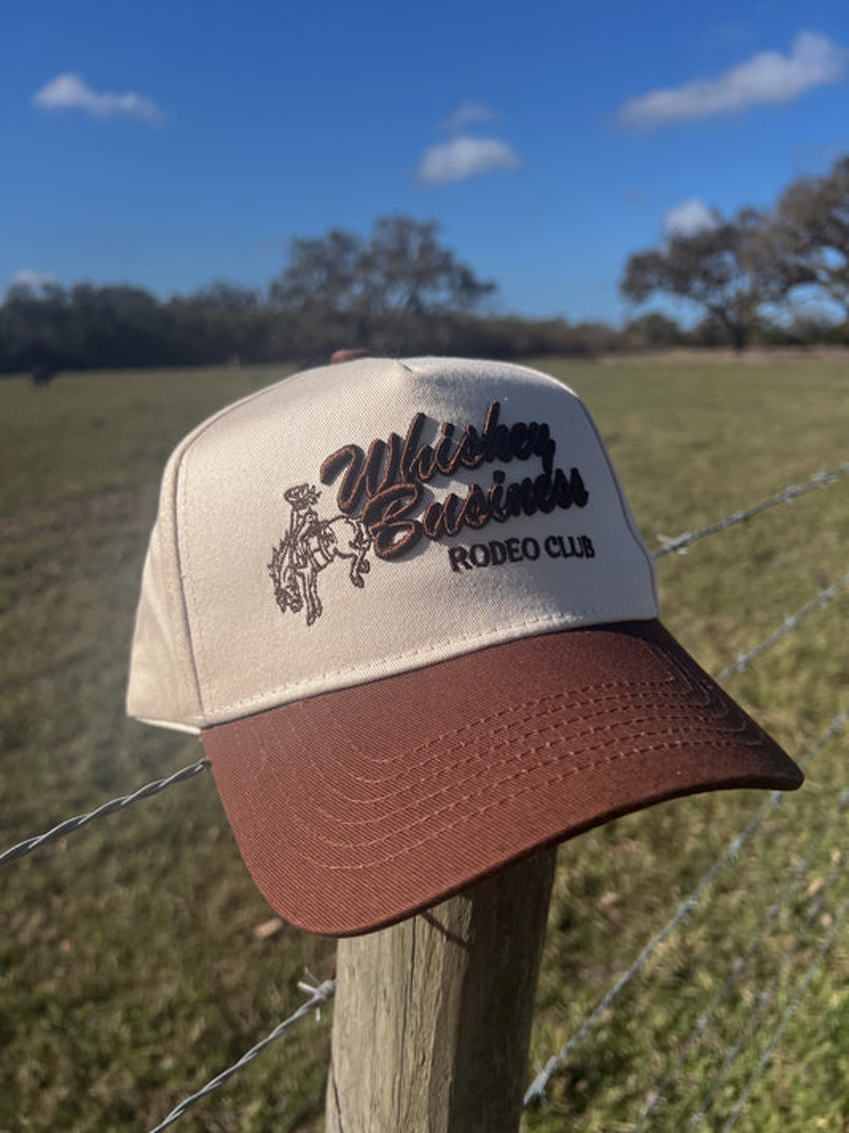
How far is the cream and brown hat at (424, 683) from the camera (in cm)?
30.2
